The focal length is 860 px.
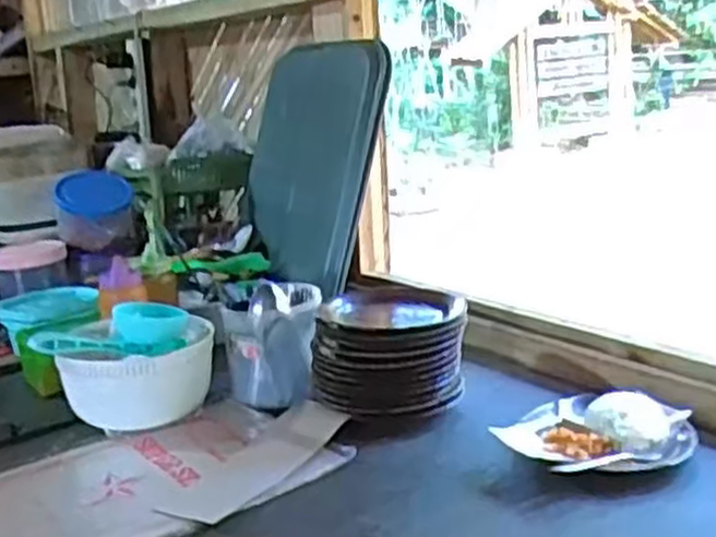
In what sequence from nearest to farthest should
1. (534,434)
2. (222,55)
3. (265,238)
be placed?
(534,434), (265,238), (222,55)

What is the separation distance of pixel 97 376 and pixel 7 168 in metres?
0.729

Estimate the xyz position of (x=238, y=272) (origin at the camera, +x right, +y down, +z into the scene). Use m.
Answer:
(-0.209, 0.007, 1.499)

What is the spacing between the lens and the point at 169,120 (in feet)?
7.265

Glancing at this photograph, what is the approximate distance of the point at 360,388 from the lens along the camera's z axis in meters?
1.024

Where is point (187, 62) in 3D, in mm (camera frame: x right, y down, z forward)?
(-436, -526, 2189)

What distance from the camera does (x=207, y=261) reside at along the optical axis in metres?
1.518

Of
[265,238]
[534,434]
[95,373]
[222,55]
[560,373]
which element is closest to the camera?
[534,434]

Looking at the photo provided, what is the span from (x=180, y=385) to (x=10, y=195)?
746 millimetres

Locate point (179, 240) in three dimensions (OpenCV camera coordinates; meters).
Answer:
(-0.362, -0.056, 1.739)

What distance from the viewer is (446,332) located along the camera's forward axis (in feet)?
3.577

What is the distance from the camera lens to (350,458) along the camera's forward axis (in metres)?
0.981

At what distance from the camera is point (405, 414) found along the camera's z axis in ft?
3.430

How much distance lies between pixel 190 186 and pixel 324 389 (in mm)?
677

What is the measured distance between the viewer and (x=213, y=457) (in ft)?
3.362

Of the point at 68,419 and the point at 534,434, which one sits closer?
the point at 534,434

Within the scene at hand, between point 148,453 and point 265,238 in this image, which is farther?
point 265,238

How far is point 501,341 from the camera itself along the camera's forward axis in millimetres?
1272

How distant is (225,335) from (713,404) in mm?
618

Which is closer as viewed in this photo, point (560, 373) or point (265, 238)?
point (560, 373)

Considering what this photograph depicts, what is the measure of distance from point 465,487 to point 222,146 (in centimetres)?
101.4

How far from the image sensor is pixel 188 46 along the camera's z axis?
7.113ft

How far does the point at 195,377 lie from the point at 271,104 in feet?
2.452
